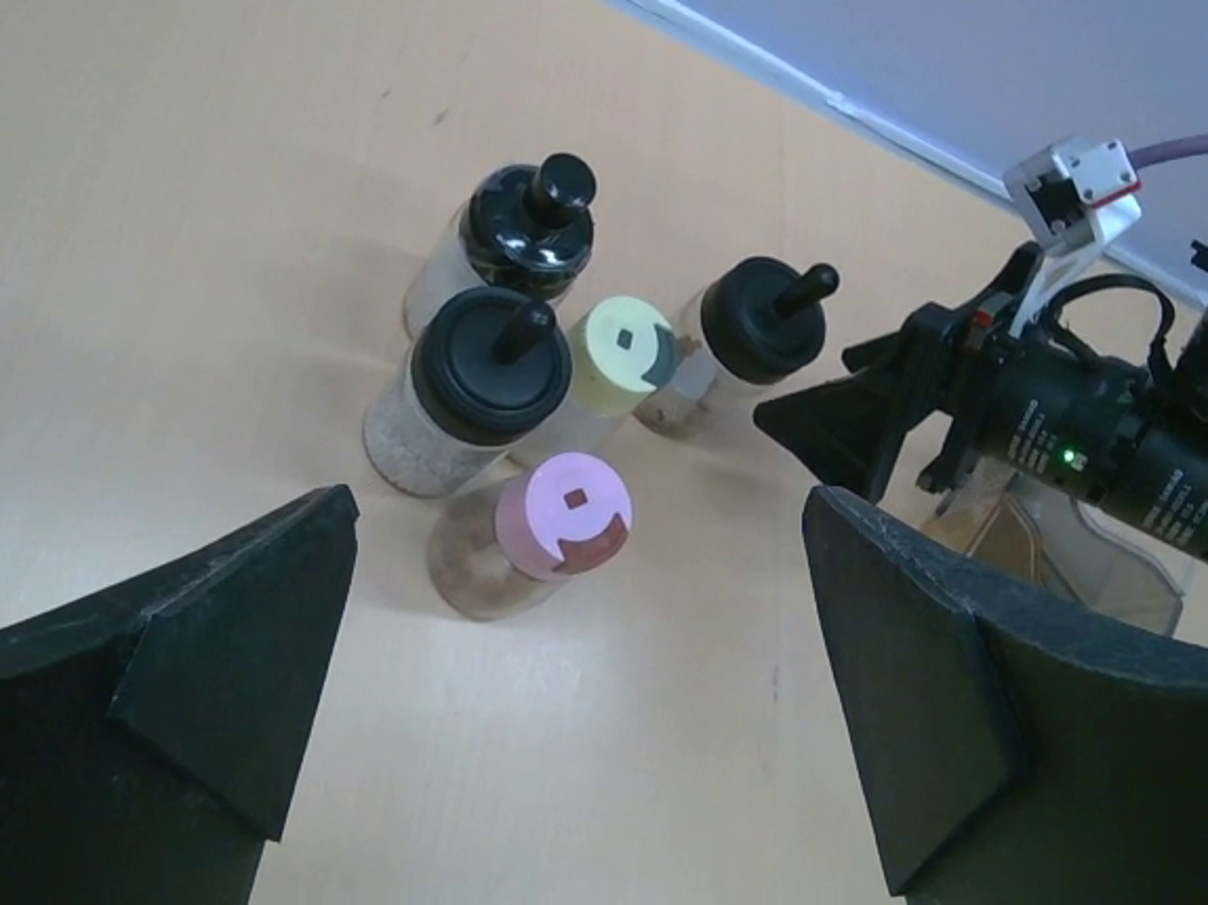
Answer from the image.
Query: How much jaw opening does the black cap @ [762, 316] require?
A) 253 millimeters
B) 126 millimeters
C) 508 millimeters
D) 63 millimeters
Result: D)
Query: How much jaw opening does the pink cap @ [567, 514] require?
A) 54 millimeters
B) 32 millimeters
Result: A)
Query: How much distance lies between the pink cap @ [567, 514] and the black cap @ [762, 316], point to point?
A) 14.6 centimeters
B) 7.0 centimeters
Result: A)
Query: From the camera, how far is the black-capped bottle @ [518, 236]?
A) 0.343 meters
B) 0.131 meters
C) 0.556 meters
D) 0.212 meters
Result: A)
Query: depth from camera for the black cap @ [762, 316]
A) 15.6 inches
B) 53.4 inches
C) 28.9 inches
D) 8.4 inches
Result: A)
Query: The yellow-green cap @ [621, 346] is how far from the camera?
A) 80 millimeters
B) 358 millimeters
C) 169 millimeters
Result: B)
